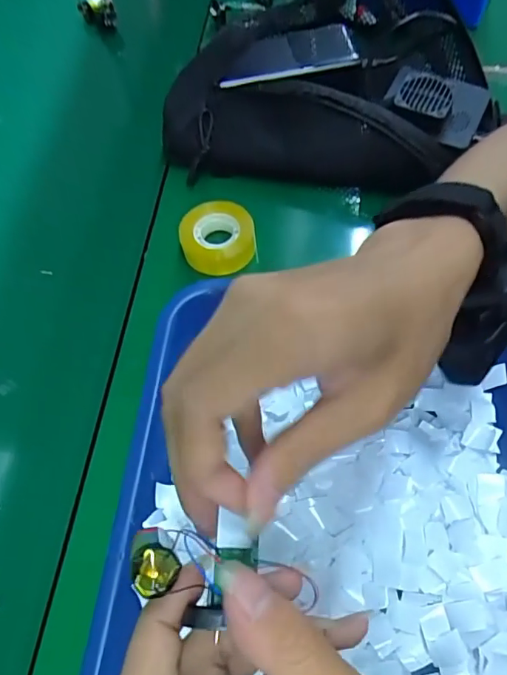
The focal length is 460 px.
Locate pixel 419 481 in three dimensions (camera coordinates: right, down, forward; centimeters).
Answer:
(10.2, 8.9, 26.6)

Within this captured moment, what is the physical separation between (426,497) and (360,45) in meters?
0.39

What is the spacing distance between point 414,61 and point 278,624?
47.9 centimetres

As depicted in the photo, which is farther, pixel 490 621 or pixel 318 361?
pixel 490 621

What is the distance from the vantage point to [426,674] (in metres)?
0.22

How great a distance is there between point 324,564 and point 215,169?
33.6 centimetres

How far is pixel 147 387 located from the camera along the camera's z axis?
11.96 inches

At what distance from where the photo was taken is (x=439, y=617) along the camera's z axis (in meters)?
0.23

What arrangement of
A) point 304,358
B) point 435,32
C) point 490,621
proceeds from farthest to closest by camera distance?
point 435,32
point 490,621
point 304,358

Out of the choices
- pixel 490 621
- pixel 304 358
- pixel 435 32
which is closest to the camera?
pixel 304 358

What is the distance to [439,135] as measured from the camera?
380 millimetres

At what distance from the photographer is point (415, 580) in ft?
0.78

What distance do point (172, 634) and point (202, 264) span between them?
0.927 feet

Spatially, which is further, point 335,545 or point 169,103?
point 169,103

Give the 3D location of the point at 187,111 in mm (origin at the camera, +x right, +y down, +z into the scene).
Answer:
(-53, -183, 430)

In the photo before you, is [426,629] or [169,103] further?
[169,103]

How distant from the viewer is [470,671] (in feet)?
0.70

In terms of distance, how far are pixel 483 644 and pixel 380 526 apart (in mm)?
80

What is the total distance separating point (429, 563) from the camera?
24.1 cm

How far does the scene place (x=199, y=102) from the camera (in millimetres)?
425

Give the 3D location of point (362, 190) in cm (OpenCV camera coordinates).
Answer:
(9.4, -12.0, 41.6)

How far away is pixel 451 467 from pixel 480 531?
4.1 centimetres

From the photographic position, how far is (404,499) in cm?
25.9
